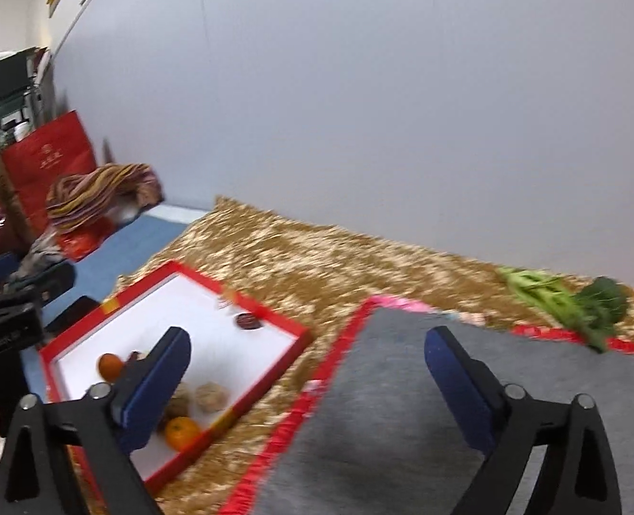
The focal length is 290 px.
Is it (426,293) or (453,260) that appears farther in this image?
(453,260)

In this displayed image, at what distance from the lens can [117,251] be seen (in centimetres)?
52.9

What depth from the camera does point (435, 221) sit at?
0.395 m

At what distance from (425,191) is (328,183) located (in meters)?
0.150

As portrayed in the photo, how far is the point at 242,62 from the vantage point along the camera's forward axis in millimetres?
395

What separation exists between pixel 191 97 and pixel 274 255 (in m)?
0.367

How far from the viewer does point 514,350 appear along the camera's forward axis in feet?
0.799

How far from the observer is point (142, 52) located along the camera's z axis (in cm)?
46.8

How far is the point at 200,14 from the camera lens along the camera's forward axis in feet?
1.201

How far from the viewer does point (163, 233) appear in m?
0.558

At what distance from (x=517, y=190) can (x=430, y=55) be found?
0.204 m

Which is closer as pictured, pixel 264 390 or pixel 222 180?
pixel 264 390

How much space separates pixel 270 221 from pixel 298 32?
0.322 meters

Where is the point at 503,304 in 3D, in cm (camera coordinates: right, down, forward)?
(22.6, 5.9, 30.1)

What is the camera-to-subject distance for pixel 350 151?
0.404 metres

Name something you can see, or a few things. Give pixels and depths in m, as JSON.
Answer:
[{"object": "fuzzy grey felt mat", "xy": [405, 402], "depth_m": 0.227}]

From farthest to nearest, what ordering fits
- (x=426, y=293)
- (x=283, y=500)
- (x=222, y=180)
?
(x=222, y=180) → (x=426, y=293) → (x=283, y=500)

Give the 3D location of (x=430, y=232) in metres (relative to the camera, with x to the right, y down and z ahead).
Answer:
(0.165, -0.035, 0.407)
